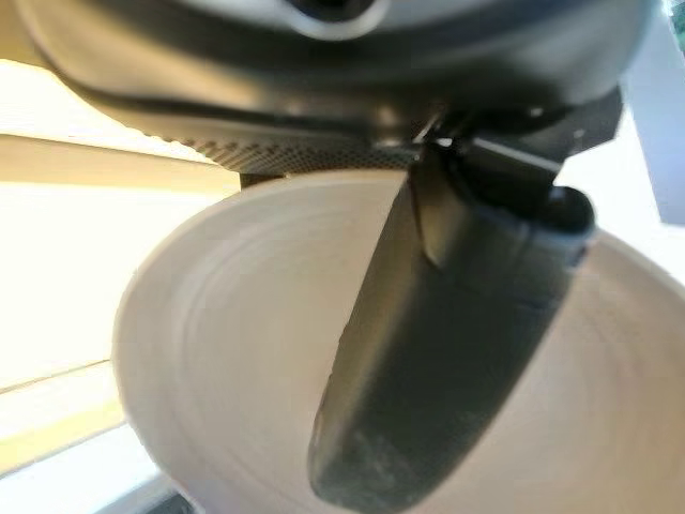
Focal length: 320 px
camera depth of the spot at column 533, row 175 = 6 centimetres
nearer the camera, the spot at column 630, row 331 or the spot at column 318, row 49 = the spot at column 318, row 49
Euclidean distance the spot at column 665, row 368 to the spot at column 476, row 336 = 8 centimetres
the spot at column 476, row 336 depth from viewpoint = 6 centimetres
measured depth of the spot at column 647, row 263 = 8 centimetres
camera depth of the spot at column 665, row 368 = 10 centimetres
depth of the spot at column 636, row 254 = 7 centimetres
